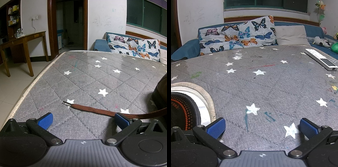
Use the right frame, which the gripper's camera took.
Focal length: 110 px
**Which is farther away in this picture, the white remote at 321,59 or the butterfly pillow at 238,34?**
That would be the butterfly pillow.

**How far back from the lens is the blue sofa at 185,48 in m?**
About 1.12 m from the camera.

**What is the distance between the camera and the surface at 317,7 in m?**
It's about 1.92 m away.

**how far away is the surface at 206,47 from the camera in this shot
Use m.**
Depth: 1.41 m.

